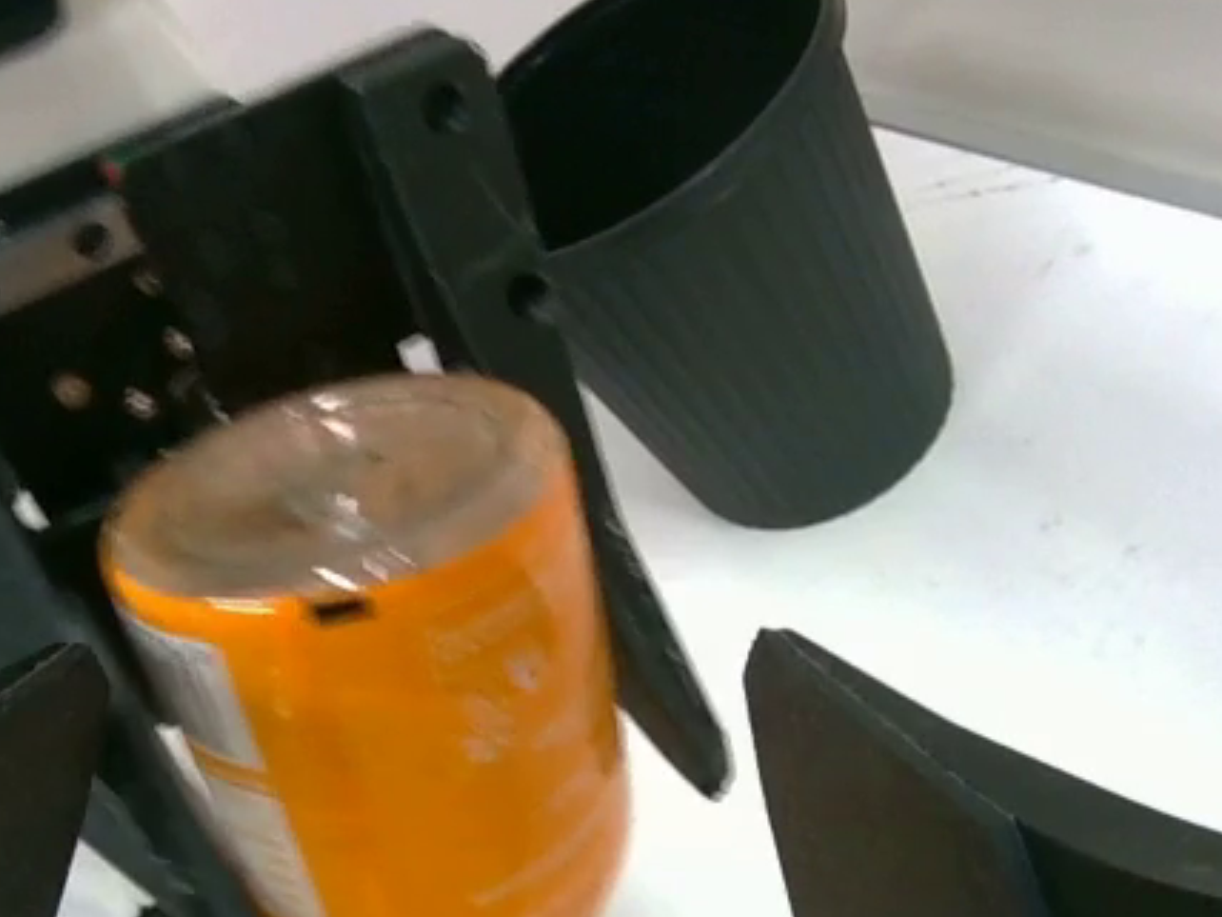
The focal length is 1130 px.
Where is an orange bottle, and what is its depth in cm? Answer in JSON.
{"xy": [386, 735], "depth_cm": 15.0}
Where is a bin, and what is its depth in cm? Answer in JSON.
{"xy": [758, 292], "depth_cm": 54.5}
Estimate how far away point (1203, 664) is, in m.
0.518
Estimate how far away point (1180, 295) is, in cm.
63.3
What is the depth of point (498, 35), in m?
0.848
